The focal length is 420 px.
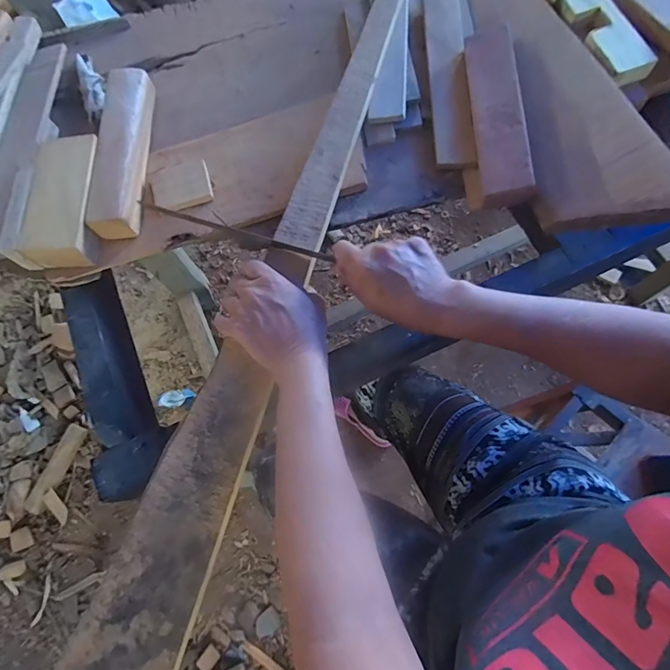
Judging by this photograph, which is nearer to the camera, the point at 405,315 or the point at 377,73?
the point at 405,315

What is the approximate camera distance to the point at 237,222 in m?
0.48

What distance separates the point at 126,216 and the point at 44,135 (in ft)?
0.64

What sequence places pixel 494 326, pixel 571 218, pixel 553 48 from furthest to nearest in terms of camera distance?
pixel 553 48
pixel 571 218
pixel 494 326

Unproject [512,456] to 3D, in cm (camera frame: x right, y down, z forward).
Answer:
(21.9, 15.0, 51.8)

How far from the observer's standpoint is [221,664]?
0.98 m

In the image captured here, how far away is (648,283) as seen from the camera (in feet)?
3.41

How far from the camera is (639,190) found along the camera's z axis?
1.286ft

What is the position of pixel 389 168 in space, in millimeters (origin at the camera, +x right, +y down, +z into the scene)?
(65, -197, 498)

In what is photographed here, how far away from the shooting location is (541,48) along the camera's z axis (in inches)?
18.68

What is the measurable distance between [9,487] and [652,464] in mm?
1421

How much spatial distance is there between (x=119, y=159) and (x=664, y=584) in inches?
23.32

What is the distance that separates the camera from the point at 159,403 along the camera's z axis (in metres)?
1.11

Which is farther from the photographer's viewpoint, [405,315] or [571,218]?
[571,218]

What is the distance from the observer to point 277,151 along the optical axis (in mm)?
500

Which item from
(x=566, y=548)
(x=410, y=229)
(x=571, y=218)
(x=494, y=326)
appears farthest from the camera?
(x=410, y=229)

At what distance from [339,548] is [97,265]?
0.41 metres

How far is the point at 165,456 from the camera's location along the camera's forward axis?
1.313 ft

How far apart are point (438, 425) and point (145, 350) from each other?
0.90m

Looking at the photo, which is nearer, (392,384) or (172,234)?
(172,234)

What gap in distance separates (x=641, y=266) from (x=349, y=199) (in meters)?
1.03

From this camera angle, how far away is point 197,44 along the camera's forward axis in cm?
59.3

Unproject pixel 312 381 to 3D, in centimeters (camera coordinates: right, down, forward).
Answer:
(-1.9, 4.0, 36.0)
